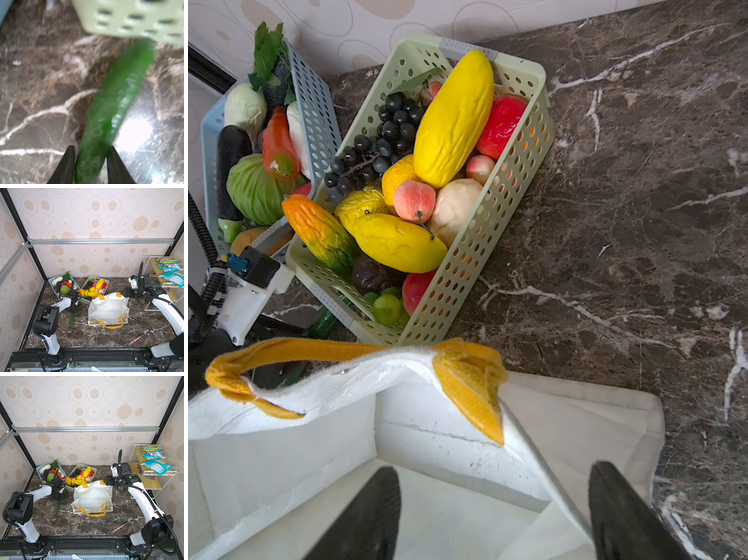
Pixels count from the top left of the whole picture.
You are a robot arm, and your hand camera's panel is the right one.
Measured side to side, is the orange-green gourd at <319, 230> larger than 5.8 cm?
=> No.
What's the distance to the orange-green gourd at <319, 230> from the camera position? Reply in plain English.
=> Roughly 37.0 cm from the viewpoint.
